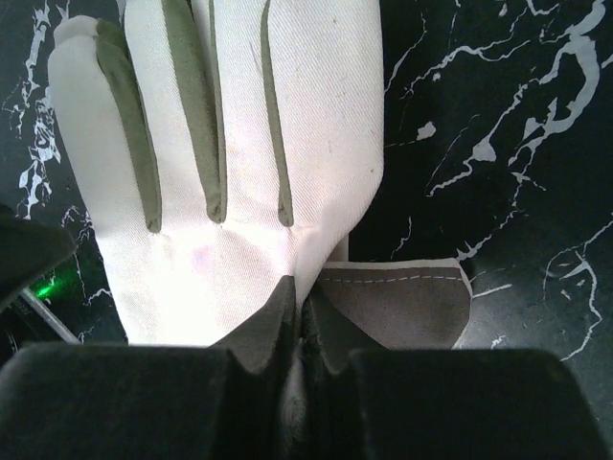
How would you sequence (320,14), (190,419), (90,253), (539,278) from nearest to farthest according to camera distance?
(190,419) < (320,14) < (539,278) < (90,253)

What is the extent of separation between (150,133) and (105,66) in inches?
1.18

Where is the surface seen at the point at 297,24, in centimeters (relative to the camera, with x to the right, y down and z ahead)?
(-0.3, -6.3, 11.2)

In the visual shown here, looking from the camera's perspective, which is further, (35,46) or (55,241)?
(35,46)

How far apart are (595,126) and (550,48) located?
1.09 inches

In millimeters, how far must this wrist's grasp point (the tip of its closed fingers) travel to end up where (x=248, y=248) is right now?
26

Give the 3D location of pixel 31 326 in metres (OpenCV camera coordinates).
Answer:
(-0.207, 0.069, 0.278)

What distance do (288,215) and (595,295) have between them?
0.11 metres

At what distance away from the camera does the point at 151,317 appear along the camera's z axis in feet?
0.61

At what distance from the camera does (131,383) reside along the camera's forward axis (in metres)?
0.03

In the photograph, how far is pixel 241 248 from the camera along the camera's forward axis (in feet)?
0.51

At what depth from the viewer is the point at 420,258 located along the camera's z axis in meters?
0.15

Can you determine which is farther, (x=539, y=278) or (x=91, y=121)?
(x=91, y=121)

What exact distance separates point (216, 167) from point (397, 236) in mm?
77

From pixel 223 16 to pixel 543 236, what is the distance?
0.432 feet

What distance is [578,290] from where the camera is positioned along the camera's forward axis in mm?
131

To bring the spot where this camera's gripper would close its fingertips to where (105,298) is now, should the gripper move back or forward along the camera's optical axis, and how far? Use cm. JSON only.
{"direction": "forward", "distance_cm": 9.3}

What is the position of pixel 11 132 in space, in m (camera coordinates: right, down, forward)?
(-0.184, -0.063, 0.232)

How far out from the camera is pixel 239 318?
0.537 ft

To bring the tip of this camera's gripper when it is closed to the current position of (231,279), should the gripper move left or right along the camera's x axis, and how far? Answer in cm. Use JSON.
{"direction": "left", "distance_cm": 3.0}

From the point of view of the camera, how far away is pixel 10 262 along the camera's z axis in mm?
140

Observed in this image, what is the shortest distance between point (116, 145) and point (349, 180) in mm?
102

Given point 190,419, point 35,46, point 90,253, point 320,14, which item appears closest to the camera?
point 190,419

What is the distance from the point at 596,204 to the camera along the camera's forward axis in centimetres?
12.1

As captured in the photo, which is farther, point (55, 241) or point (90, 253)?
point (90, 253)

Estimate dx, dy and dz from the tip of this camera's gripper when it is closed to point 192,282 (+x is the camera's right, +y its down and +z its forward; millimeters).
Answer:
(-50, 2, 22)

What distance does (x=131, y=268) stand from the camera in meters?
0.18
